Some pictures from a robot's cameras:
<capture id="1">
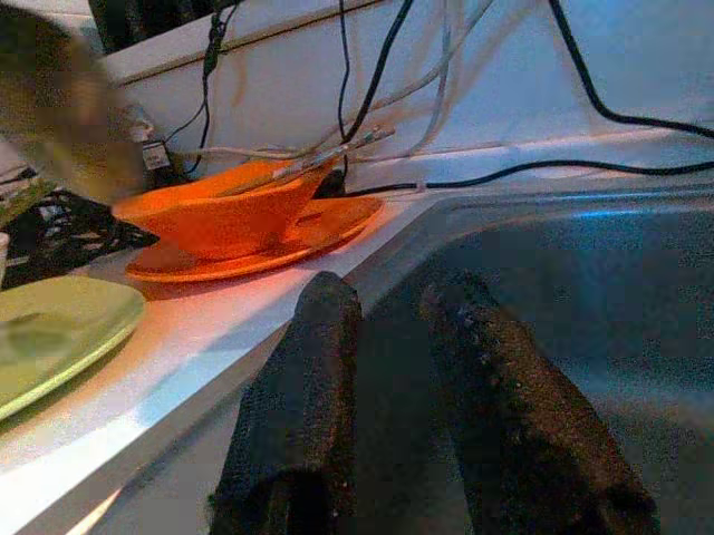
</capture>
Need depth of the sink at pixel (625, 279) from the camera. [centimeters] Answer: approximately 32.6 cm
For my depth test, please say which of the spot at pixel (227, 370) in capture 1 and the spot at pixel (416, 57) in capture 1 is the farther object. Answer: the spot at pixel (416, 57) in capture 1
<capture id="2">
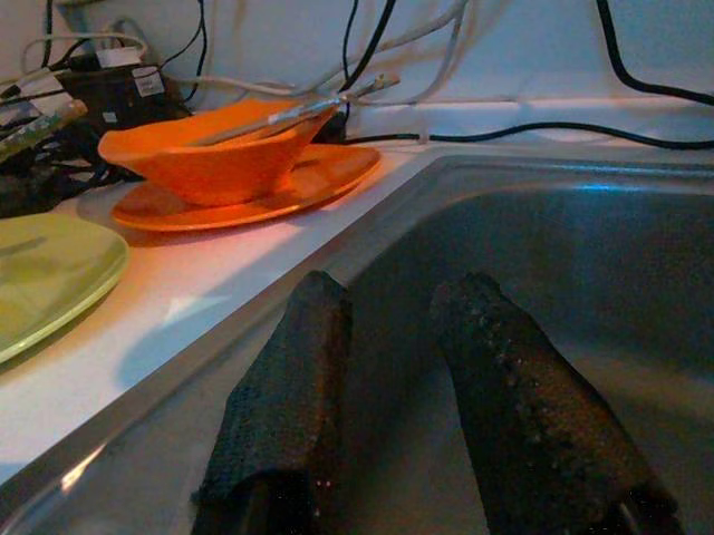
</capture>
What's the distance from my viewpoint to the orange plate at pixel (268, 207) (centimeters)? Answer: approximately 33.8 cm
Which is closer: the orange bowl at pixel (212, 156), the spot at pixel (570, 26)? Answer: the orange bowl at pixel (212, 156)
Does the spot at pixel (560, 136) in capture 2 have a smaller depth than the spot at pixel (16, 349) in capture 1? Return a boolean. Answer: false
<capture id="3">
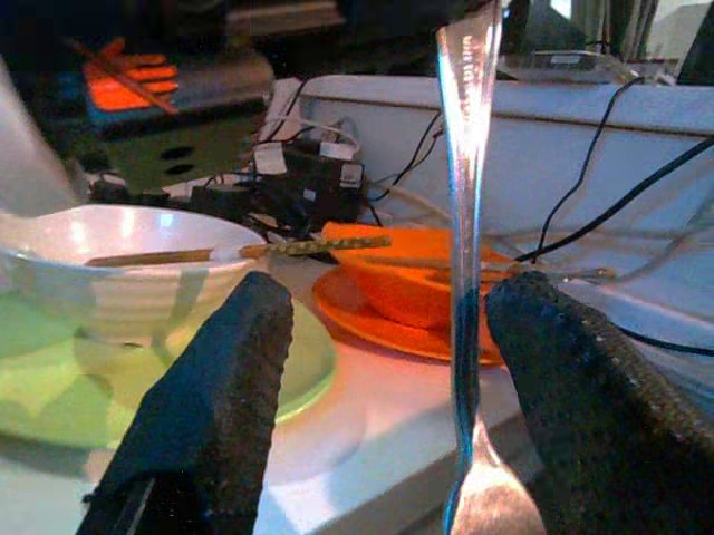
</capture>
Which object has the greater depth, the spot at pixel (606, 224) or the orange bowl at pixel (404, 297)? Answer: the spot at pixel (606, 224)
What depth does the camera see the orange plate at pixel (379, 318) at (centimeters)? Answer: approximately 37.7 cm
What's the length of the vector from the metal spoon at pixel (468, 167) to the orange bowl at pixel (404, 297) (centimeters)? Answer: approximately 24.2 cm
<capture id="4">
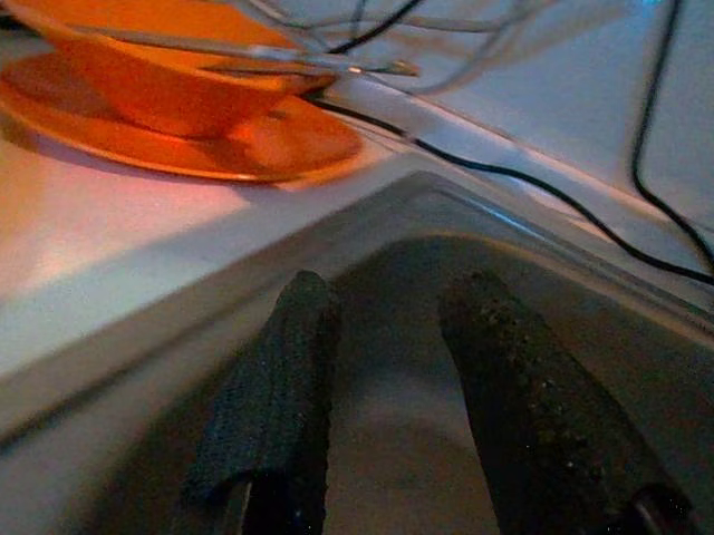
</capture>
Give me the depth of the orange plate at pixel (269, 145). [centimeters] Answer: approximately 30.2 cm
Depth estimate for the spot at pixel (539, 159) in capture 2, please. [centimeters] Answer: approximately 35.7 cm
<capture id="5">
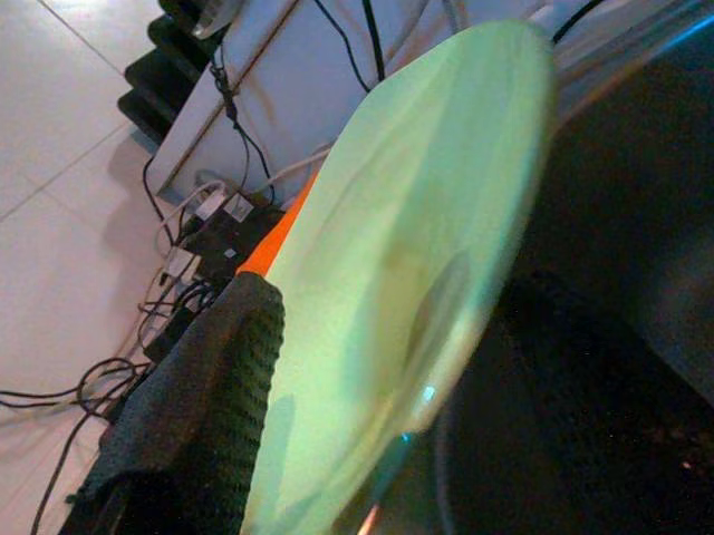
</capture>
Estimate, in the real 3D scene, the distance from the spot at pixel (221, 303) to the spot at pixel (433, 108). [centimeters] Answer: approximately 13.0 cm
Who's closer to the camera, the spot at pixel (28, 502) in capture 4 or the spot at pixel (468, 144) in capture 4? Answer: the spot at pixel (28, 502) in capture 4
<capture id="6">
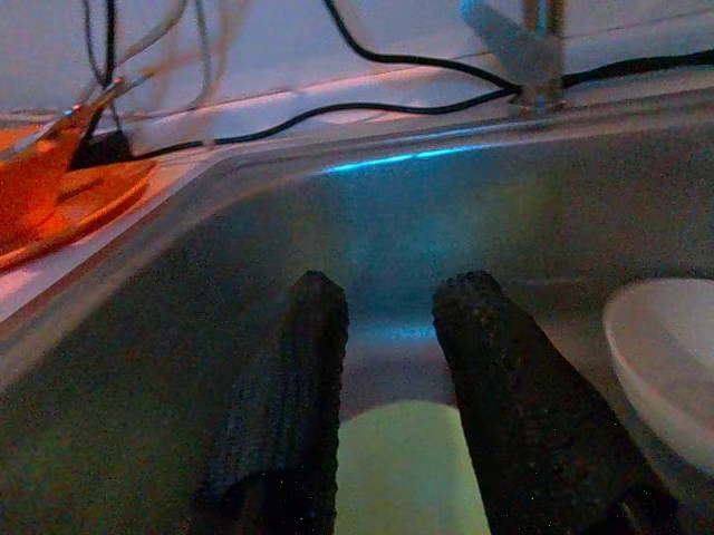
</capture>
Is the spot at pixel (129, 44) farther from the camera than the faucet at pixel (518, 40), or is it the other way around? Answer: the spot at pixel (129, 44)
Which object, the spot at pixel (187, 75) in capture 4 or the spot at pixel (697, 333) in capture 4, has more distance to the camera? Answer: the spot at pixel (697, 333) in capture 4
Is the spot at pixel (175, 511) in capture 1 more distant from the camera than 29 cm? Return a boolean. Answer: false
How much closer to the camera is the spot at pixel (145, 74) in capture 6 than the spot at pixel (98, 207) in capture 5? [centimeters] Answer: 34.7 cm
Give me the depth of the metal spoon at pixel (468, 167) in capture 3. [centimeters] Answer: approximately 10.1 cm
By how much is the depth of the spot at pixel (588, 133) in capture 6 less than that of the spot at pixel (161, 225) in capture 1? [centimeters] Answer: 5.4 cm
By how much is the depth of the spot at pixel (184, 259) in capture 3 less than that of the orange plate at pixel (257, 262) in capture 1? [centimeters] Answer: 4.5 cm
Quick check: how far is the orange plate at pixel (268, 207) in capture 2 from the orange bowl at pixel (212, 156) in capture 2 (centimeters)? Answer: approximately 5.9 cm
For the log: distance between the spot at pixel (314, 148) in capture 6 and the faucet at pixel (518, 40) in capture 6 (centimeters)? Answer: approximately 15.1 cm
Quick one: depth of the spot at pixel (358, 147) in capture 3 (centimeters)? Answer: approximately 70.2 cm
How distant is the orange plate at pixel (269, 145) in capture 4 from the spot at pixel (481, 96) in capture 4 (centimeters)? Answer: approximately 18.9 cm
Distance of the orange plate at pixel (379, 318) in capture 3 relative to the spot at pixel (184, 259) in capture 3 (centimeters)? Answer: approximately 16.4 cm
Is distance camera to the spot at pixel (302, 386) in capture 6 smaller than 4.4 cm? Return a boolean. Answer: false
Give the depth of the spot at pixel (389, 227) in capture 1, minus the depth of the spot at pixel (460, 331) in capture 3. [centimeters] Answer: 27.5 cm
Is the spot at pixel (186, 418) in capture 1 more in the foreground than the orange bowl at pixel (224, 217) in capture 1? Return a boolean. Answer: true
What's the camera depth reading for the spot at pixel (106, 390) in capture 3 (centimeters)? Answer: approximately 23.5 cm
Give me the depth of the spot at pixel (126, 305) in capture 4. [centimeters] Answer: approximately 16.5 cm
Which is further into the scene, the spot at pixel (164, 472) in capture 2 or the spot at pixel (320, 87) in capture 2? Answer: the spot at pixel (320, 87) in capture 2
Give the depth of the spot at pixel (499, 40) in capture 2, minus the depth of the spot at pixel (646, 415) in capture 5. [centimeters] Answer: 32.8 cm
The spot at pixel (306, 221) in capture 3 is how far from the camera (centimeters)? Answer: approximately 56.7 cm
